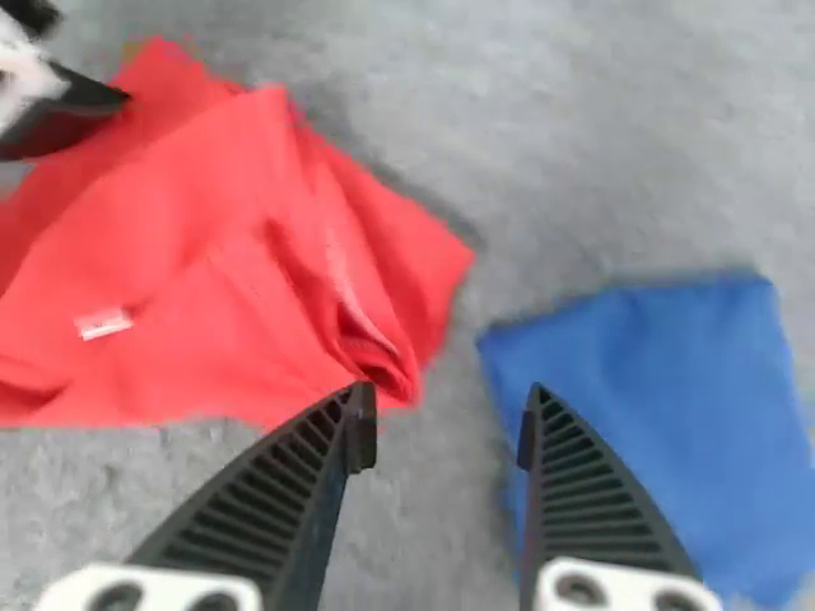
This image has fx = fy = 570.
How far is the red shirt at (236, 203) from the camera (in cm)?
24.0
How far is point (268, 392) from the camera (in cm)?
23.2
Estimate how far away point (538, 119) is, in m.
0.27
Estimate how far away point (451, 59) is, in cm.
26.4
